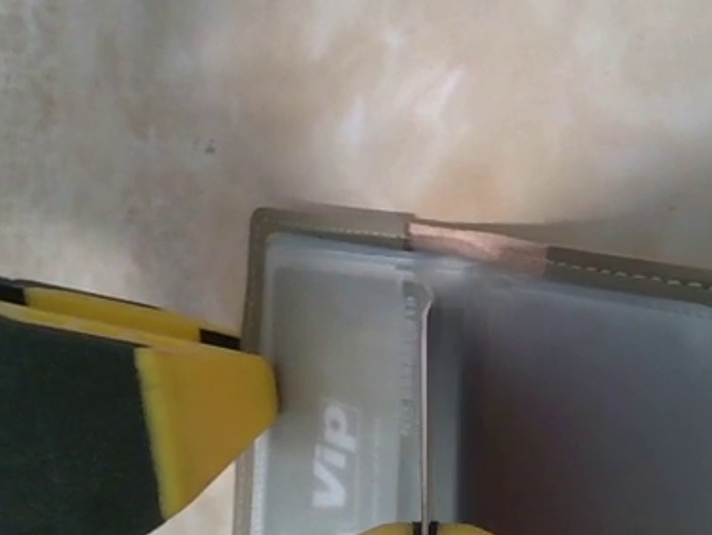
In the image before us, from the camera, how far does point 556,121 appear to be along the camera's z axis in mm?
126

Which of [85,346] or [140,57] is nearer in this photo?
[85,346]

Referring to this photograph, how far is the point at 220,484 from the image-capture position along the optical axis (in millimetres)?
232

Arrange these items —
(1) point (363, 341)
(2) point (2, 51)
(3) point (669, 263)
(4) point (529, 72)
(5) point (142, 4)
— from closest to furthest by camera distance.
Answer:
(3) point (669, 263)
(4) point (529, 72)
(1) point (363, 341)
(5) point (142, 4)
(2) point (2, 51)

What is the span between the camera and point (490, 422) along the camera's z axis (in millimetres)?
130

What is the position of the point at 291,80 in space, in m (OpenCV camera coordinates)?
(-0.016, -0.047, 0.192)

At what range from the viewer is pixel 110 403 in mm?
149

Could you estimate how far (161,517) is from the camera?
0.153 metres

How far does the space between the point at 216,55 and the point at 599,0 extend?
133 mm

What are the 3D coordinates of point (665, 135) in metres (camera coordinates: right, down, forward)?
(0.047, -0.020, 0.110)

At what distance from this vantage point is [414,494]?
142 mm

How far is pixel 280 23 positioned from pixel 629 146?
0.362 feet

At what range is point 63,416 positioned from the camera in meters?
0.147

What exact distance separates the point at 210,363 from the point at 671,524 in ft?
0.323

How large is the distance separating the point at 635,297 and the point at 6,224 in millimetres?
387

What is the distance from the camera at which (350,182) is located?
173 mm
